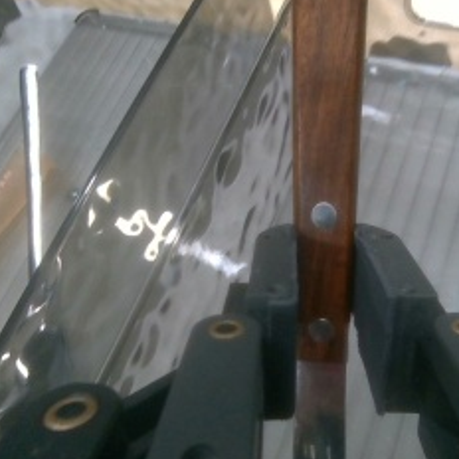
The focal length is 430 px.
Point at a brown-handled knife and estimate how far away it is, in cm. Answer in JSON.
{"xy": [329, 14], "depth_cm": 7.8}
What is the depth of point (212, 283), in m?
0.159
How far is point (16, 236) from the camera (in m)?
0.228
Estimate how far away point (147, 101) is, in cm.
15.6
